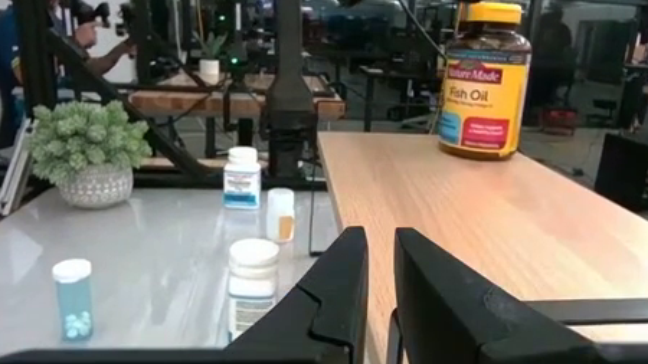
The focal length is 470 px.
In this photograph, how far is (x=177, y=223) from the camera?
0.63 m

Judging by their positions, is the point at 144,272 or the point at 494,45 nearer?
the point at 494,45

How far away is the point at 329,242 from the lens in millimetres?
588

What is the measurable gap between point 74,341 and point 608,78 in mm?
5103

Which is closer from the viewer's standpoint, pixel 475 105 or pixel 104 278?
pixel 475 105

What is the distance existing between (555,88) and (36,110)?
4.79 meters

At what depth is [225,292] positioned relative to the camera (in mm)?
467

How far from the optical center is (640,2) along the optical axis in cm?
423.0

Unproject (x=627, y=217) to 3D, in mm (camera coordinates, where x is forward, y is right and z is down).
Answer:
(292, 195, 23)

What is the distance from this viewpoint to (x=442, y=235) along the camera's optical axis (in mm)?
253

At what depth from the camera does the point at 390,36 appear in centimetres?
424.5

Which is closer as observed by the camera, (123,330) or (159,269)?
(123,330)

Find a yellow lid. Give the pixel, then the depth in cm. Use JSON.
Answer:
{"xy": [493, 13], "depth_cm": 41.4}

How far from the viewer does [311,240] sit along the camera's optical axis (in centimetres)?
58.4

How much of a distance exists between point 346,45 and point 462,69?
155.69 inches

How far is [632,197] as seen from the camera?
3.38 meters

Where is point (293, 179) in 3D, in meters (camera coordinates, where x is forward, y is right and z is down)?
(0.772, -0.050, -0.005)
